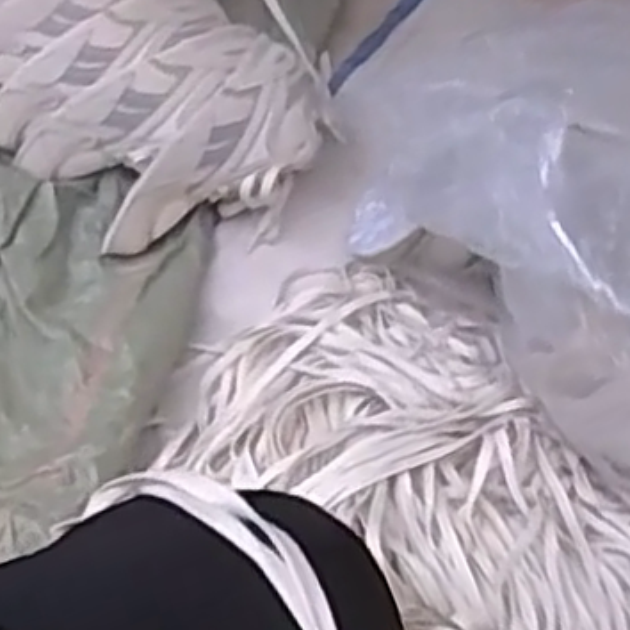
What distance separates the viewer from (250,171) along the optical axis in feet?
2.911

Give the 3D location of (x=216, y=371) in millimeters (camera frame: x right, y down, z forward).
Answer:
(-74, 42, 875)

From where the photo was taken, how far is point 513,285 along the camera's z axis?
70.9 cm

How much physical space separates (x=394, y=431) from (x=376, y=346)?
3.03 inches

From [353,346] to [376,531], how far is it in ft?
0.486

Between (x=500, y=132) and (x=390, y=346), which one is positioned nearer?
(x=500, y=132)

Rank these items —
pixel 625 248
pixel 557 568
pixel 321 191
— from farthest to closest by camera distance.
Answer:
1. pixel 321 191
2. pixel 557 568
3. pixel 625 248

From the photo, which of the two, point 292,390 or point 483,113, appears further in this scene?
point 292,390

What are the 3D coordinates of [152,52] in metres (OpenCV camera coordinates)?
(-0.123, -0.198, 0.868)

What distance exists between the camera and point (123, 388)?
2.720 ft

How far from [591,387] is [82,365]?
0.352m

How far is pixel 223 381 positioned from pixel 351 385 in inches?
4.50

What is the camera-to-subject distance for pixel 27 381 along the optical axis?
0.831 metres

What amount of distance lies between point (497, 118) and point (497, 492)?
24.9cm

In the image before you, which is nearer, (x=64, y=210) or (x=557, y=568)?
(x=557, y=568)

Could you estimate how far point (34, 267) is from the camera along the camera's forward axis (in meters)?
0.890

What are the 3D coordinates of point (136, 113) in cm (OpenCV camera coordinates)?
(-13.7, -15.4, 88.0)

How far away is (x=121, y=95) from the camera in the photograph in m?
0.873

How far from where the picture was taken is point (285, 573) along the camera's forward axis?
36.0 centimetres

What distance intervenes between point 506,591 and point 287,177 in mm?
374

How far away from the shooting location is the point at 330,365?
2.680 feet

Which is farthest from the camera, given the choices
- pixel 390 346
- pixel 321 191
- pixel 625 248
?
pixel 321 191

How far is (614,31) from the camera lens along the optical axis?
0.751m
